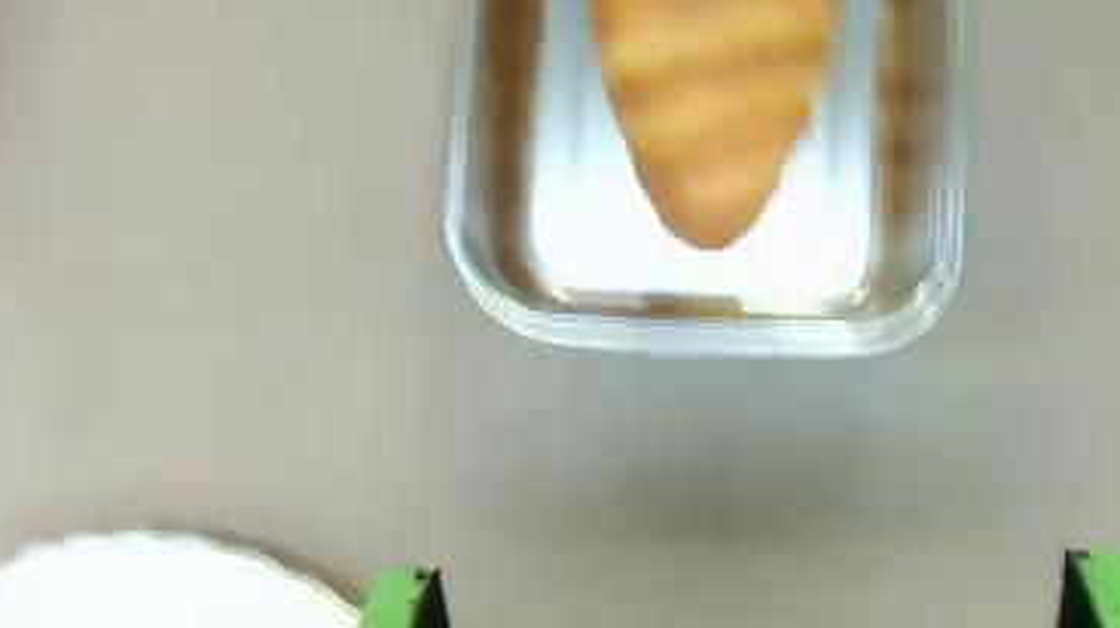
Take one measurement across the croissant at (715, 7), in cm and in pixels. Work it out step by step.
Actual span ≈ 6.5 cm
Edges: (593, 7), (834, 7)
Span in pixels = 834 − 593 = 241 px
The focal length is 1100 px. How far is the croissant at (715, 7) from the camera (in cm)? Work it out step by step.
Depth = focal length × actual span / span in pixels = 1100 × 6.5 / 241 = 29.7 cm
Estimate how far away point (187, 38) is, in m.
0.32
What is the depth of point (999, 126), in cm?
32.8
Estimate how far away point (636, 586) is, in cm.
31.6
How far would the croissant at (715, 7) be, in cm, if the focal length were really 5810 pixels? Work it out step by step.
Depth = focal length × actual span / span in pixels = 5810 × 6.5 / 241 = 156.7 cm
